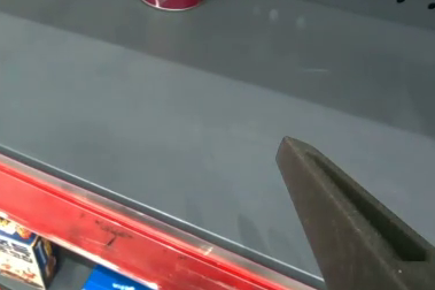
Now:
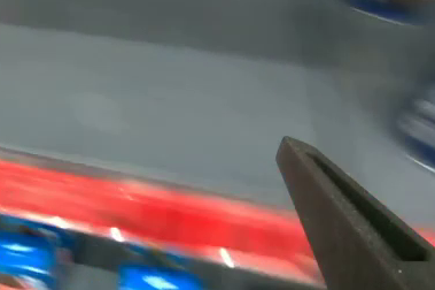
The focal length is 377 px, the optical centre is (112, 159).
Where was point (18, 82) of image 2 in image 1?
[201, 140]
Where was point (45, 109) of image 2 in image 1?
[234, 183]
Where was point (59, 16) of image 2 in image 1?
[240, 64]
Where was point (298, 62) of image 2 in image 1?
out of view
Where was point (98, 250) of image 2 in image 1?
out of view
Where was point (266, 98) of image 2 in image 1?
out of view
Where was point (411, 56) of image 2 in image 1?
out of view
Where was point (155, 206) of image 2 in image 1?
out of view
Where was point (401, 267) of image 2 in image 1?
on the gripper
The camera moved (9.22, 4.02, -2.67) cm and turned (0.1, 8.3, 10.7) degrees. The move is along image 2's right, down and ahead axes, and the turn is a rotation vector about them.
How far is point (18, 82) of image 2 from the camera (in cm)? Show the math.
Same point in image 1: (201, 140)
Lens distortion: small
Without the rotation = (201, 140) rotated by (-0.1, -8.3, -10.7) degrees = (140, 130)
Disparity in x = 140 - 18 = 122 px
Pixels from centre = 140 - 112 = 28 px
Depth = (focal length * move right - pixels from centre * move ahead) / disparity = (377 * 9.22 - 28 * (-2.67)) / 122 = (3475.94 - (-74.76)) / 122 = 3550.7 / 122 = 29.1 cm
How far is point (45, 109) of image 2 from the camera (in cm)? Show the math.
Same point in image 1: (234, 183)
Lens distortion: small
Without the rotation = (234, 183) rotated by (-0.1, -8.3, -10.7) degrees = (179, 166)
Disparity in x = 179 - 45 = 134 px
Pixels from centre = 179 - 112 = 67 px
Depth = (focal length * move right - pixels from centre * move ahead) / disparity = (377 * 9.22 - 67 * (-2.67)) / 134 = (3475.94 - (-178.89)) / 134 = 3654.83 / 134 = 27.3 cm
